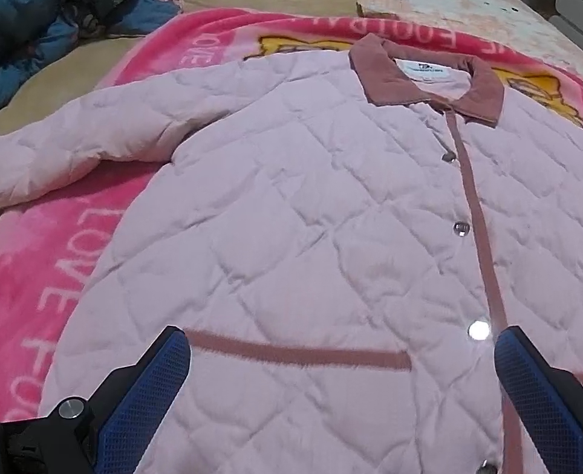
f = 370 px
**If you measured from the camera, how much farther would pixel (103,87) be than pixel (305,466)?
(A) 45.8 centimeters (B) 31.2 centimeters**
B

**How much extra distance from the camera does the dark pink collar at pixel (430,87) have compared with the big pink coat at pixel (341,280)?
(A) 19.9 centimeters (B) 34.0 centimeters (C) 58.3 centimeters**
A

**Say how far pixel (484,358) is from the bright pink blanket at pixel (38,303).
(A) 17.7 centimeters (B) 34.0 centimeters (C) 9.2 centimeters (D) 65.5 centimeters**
B

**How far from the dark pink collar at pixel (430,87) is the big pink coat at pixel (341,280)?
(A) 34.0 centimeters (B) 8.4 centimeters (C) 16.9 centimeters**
A

